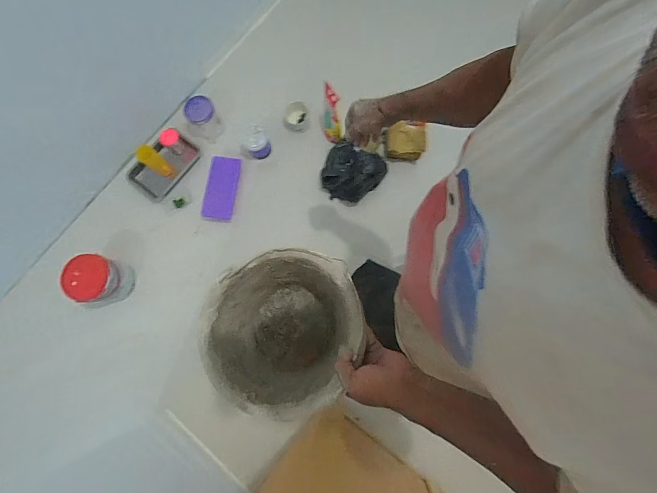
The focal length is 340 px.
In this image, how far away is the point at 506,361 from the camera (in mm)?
240

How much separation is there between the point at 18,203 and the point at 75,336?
2.149ft

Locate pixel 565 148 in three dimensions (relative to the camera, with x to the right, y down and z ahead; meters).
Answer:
(0.142, -0.059, 0.202)

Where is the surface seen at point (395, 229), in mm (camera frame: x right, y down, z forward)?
(282, -73, 1425)

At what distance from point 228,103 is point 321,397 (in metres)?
1.320

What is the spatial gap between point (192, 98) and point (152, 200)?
18.42 inches

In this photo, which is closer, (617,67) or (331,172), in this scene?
(617,67)

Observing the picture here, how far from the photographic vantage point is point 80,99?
1400 millimetres

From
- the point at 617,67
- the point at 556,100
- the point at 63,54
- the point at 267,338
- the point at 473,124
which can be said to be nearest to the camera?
the point at 617,67

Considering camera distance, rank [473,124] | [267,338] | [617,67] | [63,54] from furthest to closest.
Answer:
[63,54], [267,338], [473,124], [617,67]

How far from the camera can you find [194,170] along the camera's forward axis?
5.006 feet

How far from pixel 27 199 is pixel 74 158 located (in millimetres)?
278

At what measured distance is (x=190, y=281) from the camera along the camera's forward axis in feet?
4.898

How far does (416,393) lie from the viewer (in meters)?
0.439

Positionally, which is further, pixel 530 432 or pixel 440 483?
pixel 440 483

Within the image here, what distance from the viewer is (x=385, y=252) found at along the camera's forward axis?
1.440 m

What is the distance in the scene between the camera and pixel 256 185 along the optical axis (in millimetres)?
1519

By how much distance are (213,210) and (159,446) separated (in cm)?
96.5

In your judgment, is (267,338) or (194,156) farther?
(194,156)

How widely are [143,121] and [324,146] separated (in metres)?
0.869

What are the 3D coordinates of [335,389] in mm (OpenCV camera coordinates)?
(11, 206, 485)

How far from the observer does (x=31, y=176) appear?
1505 mm

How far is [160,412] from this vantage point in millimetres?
1445
